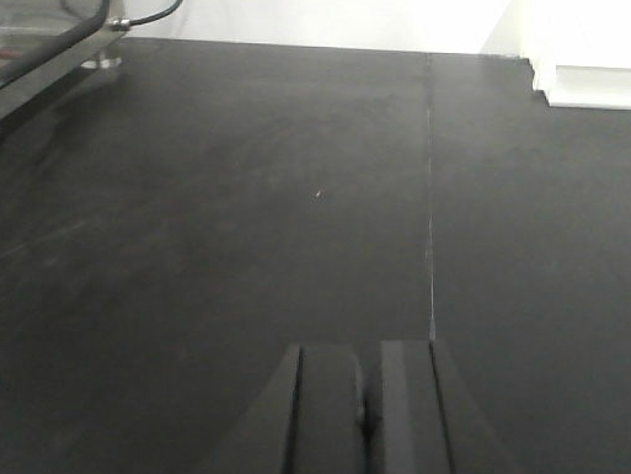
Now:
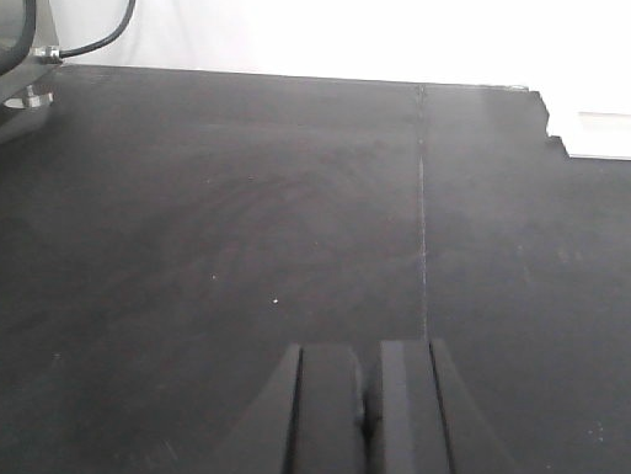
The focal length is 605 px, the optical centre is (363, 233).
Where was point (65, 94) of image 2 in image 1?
[128, 59]
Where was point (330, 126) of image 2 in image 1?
[352, 83]
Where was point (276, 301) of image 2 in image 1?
[318, 194]
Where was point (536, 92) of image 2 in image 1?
[526, 59]
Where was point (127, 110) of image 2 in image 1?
[182, 70]
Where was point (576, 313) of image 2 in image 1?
[544, 203]
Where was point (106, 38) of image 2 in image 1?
[165, 11]
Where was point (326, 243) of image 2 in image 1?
[353, 160]
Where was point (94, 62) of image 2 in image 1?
[149, 34]
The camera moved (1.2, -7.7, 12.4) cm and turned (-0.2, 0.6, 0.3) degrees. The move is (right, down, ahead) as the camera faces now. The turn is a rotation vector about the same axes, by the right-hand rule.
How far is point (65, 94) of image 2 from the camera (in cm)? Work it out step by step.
Match in image 1: (128, 59)
Lens distortion: small
Without the rotation = (128, 59) rotated by (0.2, -0.6, -0.3) degrees = (120, 57)
Disparity in x = 120 - 65 = 55 px
Pixels from centre = 120 - 363 = -243 px
Depth = (focal length × move right - pixels from centre × move ahead) / disparity = (605 × 1.2 - (-243) × 12.4) / 55 = (726 - (-3013.2)) / 55 = 3739.2 / 55 = 68.0 cm
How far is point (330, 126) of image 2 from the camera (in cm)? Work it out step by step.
Match in image 1: (352, 83)
Lens distortion: small
Without the rotation = (352, 83) rotated by (0.2, -0.6, -0.3) degrees = (345, 81)
Disparity in y = 81 - 126 = -45 px
Pixels from centre = 81 - 233 = -152 px
Depth = (focal length × move down - pixels from centre × move ahead) / disparity = (605 × (-7.7) - (-152) × 12.4) / (-45) = (-4658.5 - (-1884.8)) / (-45) = -2773.7 / (-45) = 61.6 cm
